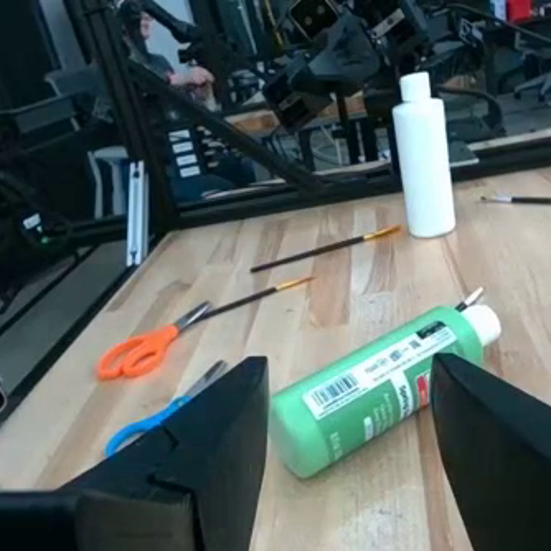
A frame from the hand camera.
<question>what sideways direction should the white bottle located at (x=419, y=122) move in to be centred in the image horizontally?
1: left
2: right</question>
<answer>1</answer>
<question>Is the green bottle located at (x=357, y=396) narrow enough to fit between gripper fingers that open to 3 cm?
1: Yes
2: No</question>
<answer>2</answer>
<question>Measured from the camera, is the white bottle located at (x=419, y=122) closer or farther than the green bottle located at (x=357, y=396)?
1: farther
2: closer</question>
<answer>1</answer>
